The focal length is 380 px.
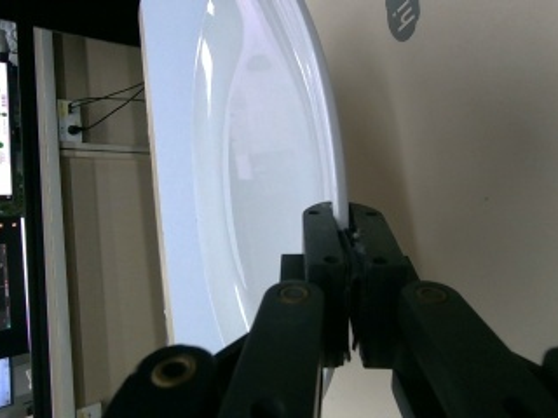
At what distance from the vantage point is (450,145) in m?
0.164

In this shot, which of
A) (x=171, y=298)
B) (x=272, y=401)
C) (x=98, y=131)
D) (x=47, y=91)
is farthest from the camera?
(x=98, y=131)

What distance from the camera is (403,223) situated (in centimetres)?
18.7

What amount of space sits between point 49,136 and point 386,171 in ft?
5.092

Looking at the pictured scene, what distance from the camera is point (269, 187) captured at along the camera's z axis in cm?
20.3

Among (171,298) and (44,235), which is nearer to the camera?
(171,298)

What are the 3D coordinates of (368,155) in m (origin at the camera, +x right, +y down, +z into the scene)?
(0.050, -0.029, 0.206)

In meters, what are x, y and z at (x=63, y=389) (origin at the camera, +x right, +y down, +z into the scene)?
(-0.735, 0.619, 1.350)

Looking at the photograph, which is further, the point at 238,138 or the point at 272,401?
the point at 238,138

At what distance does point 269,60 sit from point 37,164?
1146 millimetres

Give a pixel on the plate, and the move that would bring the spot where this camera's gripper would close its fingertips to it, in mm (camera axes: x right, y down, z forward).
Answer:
(244, 175), offset (-38, -27, 109)

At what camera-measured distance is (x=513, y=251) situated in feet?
0.469

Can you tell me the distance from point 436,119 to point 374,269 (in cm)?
12.0

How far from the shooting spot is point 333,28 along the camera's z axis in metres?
0.225

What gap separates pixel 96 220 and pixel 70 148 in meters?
0.293

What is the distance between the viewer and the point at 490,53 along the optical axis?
0.148 m

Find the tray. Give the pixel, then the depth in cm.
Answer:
(265, 150), 20.1 cm

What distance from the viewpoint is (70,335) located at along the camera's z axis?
1433mm

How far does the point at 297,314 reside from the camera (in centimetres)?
6.6
